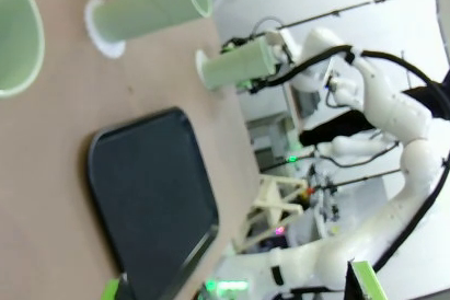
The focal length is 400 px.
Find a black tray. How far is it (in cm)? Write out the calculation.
Pixel: (152, 198)
Opposite edges: (129, 122), (182, 286)
Span in the image = √((182 − 129)² + (286 − 122)²) = 172 px
Real span ≈ 26.4 cm
Depth = focal length × real span / span in the image = 400 × 26.4 / 172 = 61.4 cm
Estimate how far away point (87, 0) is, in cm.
55.9
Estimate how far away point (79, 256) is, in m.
0.424
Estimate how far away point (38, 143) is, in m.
0.412
